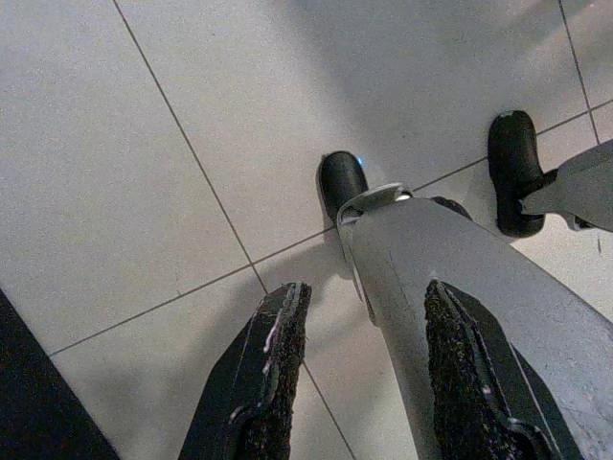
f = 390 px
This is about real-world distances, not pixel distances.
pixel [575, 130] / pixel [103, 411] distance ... 0.88 metres
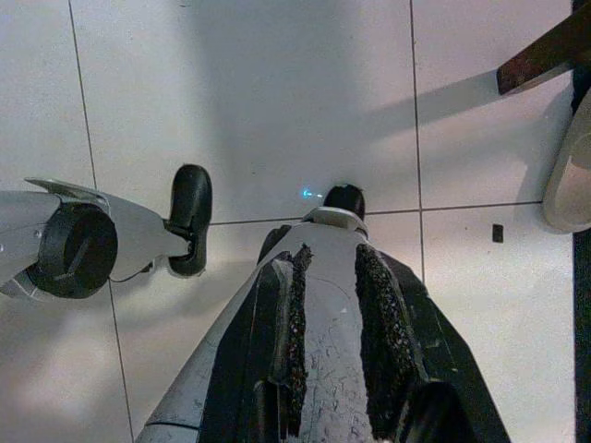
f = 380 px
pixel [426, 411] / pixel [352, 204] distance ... 0.53 metres
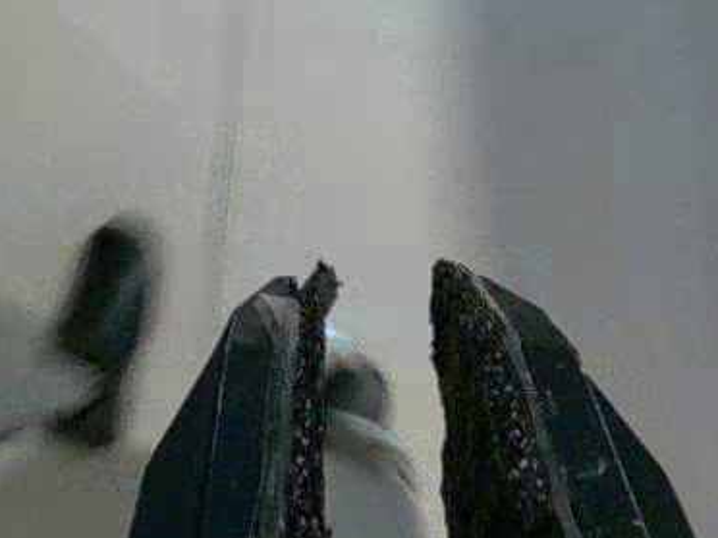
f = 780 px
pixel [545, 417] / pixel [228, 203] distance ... 0.56 metres
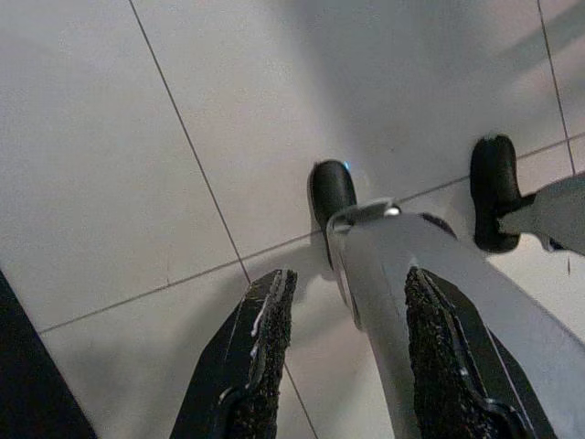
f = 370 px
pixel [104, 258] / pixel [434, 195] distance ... 0.55 metres
